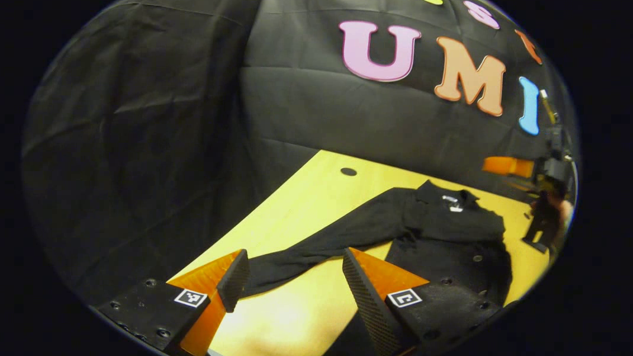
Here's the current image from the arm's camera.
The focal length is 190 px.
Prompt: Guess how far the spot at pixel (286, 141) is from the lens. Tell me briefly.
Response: Looks like 76.1cm.

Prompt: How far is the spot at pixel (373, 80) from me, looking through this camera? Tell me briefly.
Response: About 56.0cm from the camera.

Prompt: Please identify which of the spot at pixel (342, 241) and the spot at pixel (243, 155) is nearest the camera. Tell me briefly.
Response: The spot at pixel (342, 241).

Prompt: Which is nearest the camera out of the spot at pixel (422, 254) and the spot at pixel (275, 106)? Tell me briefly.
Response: The spot at pixel (422, 254) is nearer the lens.

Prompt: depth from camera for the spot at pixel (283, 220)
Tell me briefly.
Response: Close to 31.4cm.

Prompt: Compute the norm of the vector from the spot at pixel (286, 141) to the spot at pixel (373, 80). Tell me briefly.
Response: I'd say 44.9cm.

